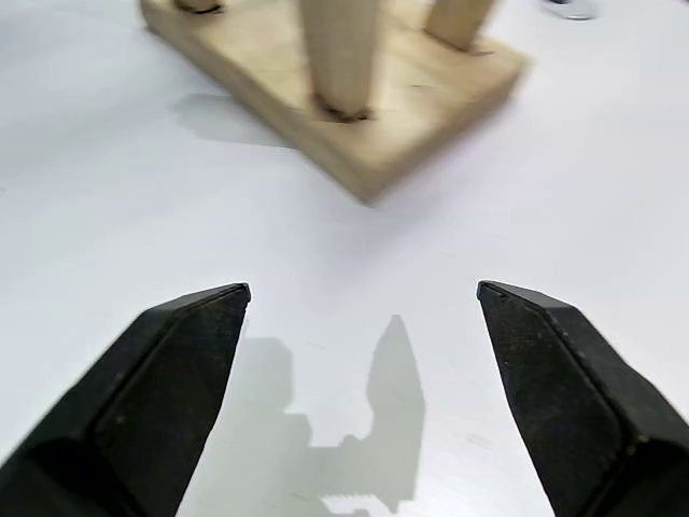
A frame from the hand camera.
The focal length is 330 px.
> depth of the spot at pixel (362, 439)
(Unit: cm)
Roughly 12.3 centimeters.
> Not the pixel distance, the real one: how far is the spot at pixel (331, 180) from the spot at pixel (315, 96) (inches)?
About 1.8 inches, straight-line.
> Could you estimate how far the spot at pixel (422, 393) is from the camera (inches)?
Maybe 5.0 inches.
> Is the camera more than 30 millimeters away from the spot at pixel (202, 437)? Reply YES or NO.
YES.
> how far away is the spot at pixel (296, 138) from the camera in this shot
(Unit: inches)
7.3 inches from the camera.
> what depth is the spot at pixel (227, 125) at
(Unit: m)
0.199 meters from the camera.
